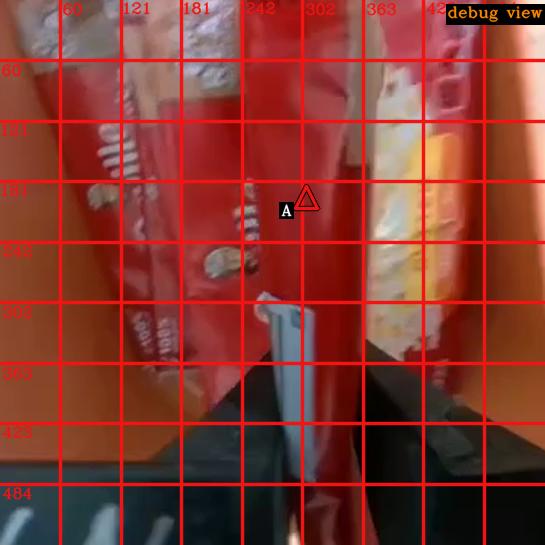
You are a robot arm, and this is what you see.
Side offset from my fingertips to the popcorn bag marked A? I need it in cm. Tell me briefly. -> Probably 0.8 cm to the left.
